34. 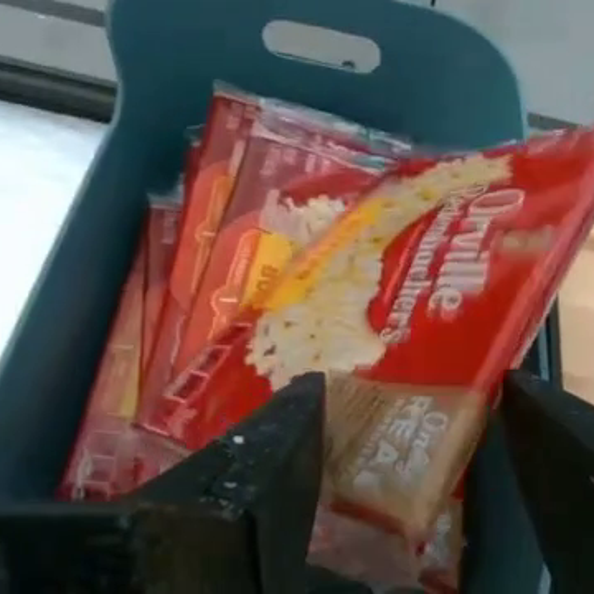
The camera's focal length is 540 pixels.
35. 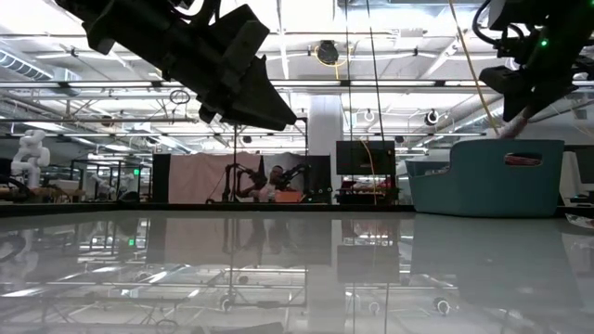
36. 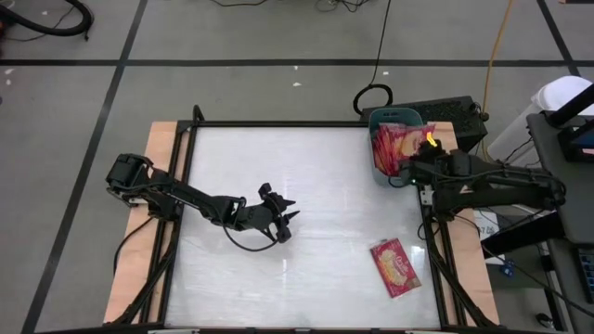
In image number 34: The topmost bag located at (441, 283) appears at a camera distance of thirteen centimetres.
